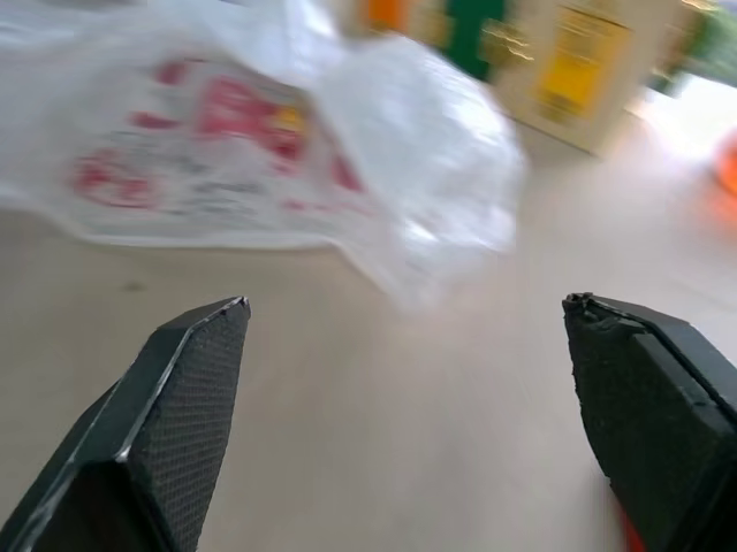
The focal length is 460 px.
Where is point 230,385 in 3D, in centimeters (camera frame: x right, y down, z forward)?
(-2.7, 2.2, 9.2)

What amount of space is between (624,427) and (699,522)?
0.017m

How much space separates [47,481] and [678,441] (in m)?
0.084

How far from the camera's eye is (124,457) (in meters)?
0.055

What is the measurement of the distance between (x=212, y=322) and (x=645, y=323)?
0.074 meters

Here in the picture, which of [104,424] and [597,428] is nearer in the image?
[104,424]

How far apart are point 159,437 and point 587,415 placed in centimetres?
7.7

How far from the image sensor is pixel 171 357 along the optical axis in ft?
0.224

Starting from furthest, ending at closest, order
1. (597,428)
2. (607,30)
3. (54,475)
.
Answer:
(607,30) → (597,428) → (54,475)

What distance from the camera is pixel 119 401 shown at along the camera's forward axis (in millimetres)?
62

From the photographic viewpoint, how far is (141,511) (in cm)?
5.8

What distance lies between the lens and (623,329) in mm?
76

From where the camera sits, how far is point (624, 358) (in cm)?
7.6

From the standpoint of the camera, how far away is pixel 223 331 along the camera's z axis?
89 mm

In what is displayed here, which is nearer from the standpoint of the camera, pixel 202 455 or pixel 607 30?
pixel 202 455

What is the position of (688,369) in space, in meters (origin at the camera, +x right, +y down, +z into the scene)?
(0.047, 0.014, 0.066)

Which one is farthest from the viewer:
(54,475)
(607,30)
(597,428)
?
(607,30)

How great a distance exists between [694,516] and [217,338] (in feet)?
0.261

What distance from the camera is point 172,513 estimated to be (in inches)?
2.48

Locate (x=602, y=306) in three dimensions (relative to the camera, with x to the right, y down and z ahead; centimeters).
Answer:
(4.6, 0.6, 8.6)

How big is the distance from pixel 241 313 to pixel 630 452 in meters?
0.079

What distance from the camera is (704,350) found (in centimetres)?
6.8

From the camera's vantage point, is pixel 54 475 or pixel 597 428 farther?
pixel 597 428
